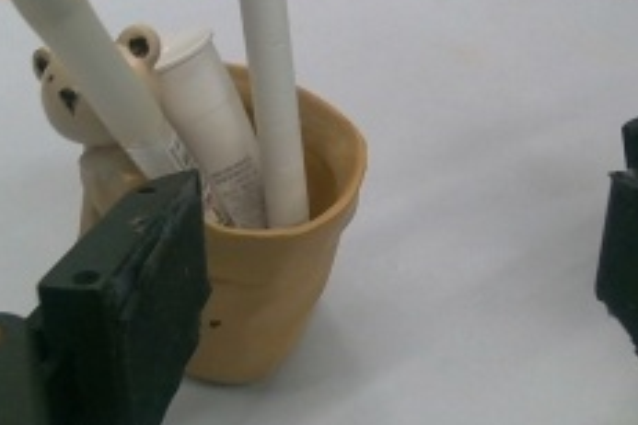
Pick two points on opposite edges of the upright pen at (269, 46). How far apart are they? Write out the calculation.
True span: about 1.2 cm
Endpoints: (247, 49), (291, 45)
Apparent span = sqrt((291 - 247)^2 + (49 - 45)^2) = 44 px
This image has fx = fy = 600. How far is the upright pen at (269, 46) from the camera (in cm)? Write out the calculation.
Distance = focal length * true span / apparent span = 600 * 1.2 / 44 = 16.4 cm
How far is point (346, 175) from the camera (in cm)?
17.7
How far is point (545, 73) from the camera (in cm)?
39.1
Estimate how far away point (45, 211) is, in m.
0.232
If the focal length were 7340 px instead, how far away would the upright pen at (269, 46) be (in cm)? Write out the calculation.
Distance = focal length * true span / apparent span = 7340 * 1.2 / 44 = 200.2 cm
